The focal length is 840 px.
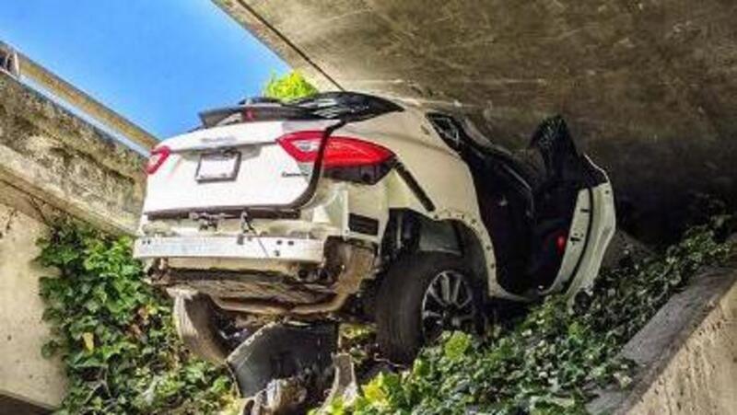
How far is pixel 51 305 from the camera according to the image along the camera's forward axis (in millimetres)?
7117

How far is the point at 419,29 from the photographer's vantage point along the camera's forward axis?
254 inches

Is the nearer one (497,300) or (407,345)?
(407,345)

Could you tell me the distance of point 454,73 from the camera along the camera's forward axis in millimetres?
6953

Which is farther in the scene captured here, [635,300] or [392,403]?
[635,300]

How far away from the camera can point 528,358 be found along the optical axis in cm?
427

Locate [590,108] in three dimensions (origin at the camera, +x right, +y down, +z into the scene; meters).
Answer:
(1.83, -0.82, 6.96)

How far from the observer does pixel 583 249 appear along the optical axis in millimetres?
6398

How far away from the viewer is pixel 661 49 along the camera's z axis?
19.8 feet

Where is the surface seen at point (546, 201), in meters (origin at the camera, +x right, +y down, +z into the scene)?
(1.42, -0.04, 6.70)

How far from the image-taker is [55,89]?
8.02m

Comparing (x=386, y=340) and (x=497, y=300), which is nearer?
(x=386, y=340)

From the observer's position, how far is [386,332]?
520cm

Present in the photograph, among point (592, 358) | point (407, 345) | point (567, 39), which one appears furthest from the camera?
point (567, 39)

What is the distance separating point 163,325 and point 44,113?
211 centimetres

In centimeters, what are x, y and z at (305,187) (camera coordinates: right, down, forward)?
(-36, -12, 478)

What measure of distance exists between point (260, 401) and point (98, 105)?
401cm

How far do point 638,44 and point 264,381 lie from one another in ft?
11.8

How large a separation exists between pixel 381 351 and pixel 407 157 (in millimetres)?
1254

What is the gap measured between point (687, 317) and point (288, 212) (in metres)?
2.25

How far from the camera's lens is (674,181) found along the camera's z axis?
309 inches

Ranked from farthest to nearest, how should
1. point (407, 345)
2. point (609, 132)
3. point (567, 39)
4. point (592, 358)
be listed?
point (609, 132)
point (567, 39)
point (407, 345)
point (592, 358)

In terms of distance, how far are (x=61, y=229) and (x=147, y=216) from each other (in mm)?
2519
